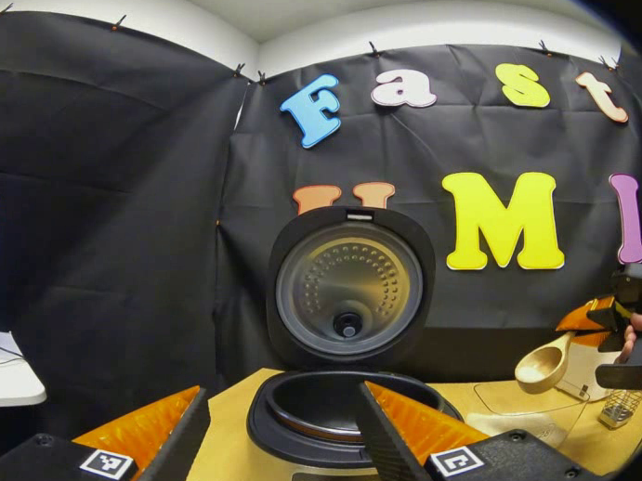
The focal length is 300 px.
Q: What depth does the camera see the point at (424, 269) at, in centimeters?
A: 34.1 cm
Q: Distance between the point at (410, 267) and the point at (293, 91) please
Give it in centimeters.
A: 103.5 cm
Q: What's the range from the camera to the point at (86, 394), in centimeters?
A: 50.8 cm
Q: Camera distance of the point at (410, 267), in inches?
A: 13.6 in
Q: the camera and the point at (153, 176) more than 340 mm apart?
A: Yes
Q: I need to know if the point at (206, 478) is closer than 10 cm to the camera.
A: No
